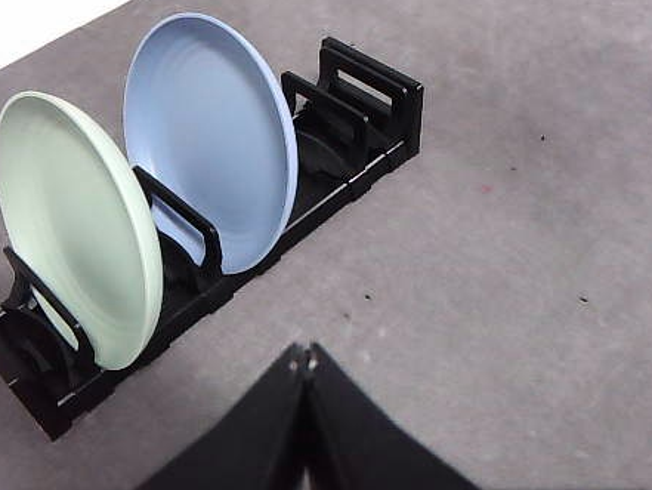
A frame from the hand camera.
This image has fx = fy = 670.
closer one (the spot at pixel (18,184), the spot at pixel (108,160)):
the spot at pixel (108,160)
the spot at pixel (416,51) depth:
29.0 inches
the spot at pixel (494,179) / the spot at pixel (108,160) distance:
14.0 inches
